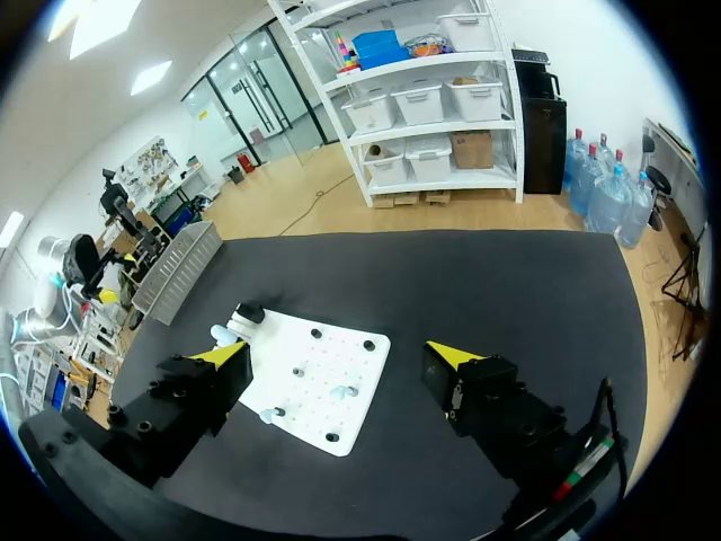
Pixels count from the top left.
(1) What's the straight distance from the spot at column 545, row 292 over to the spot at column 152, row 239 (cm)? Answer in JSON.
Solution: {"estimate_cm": 268}
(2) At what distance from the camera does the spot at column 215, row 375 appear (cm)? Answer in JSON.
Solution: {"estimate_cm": 7}
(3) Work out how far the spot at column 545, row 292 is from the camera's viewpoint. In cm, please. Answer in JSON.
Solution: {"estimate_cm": 23}
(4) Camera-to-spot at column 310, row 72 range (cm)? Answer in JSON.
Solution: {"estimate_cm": 110}
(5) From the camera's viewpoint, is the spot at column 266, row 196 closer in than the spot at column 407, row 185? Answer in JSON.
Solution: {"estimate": false}
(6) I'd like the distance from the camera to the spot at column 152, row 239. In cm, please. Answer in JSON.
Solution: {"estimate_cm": 178}
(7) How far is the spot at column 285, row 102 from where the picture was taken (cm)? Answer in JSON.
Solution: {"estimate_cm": 286}
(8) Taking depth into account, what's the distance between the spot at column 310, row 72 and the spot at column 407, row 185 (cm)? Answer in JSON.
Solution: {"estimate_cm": 100}
